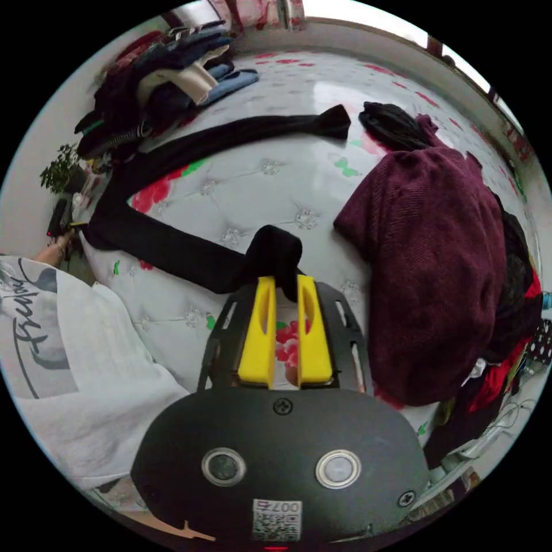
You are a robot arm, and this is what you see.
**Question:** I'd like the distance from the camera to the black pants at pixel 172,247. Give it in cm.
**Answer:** 27.9 cm

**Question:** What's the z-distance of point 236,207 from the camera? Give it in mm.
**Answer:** 278 mm

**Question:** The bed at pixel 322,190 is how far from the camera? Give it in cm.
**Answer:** 26.0 cm

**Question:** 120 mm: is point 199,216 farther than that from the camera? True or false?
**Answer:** true

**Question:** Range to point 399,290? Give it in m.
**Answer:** 0.199 m

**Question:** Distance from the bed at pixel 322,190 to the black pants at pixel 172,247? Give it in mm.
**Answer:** 307 mm

